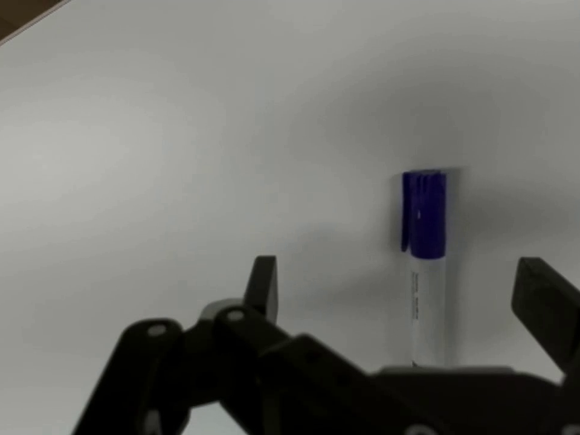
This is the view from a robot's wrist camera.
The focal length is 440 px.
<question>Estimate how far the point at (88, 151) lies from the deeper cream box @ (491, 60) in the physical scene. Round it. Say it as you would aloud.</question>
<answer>No deeper cream box visible</answer>
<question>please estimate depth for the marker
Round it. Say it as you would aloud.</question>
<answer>Twenty centimetres</answer>
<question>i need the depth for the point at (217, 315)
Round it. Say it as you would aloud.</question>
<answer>Twelve centimetres</answer>
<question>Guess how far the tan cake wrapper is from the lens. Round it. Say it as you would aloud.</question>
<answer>Not in frame</answer>
